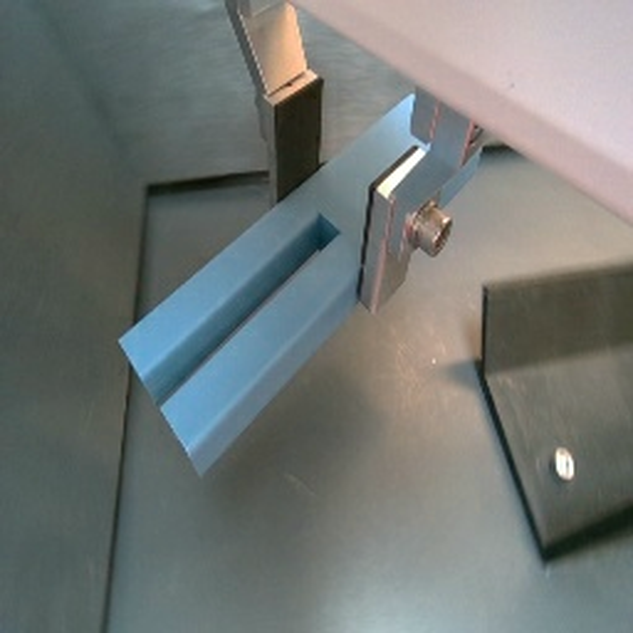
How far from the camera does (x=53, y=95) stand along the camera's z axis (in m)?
0.242

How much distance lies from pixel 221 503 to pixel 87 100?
224mm

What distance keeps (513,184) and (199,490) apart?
287 mm

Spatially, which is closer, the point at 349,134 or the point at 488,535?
the point at 488,535

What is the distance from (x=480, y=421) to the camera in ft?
0.726

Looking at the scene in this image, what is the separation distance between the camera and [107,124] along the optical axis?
273 millimetres

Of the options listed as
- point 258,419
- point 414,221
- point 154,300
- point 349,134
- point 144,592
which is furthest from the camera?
point 349,134

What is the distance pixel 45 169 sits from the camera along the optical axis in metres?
0.220

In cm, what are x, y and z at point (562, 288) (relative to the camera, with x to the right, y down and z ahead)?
(14.6, -1.3, 22.2)

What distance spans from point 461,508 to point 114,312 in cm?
20.9

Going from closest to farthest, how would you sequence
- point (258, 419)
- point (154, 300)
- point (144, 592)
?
point (144, 592) < point (258, 419) < point (154, 300)

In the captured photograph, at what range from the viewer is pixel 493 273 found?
26.9 cm

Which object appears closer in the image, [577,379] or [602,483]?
[602,483]

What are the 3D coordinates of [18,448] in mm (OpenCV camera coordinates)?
(-124, 42, 164)

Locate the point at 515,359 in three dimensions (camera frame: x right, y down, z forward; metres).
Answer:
(0.122, 0.018, 0.227)

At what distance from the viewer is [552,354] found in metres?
0.230

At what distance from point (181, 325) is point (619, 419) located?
0.779ft

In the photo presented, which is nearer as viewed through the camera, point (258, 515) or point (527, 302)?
point (258, 515)

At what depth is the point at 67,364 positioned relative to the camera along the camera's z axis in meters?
0.193

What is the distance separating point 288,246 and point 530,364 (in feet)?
0.548

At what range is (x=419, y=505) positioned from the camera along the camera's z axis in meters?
0.201

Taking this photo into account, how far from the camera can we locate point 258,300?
0.478ft

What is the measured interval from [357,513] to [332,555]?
0.020m
